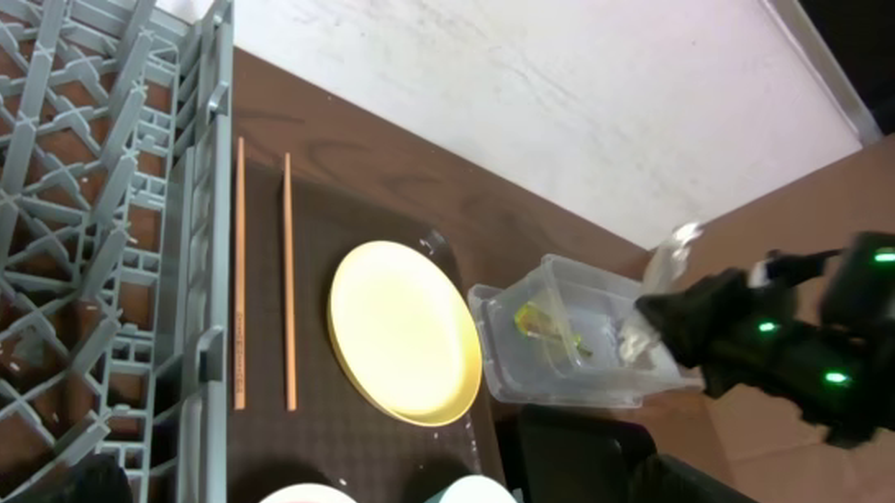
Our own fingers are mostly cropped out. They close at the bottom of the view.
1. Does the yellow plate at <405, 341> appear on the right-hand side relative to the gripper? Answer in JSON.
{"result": true}
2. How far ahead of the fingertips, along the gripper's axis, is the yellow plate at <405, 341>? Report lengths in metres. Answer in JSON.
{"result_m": 0.368}
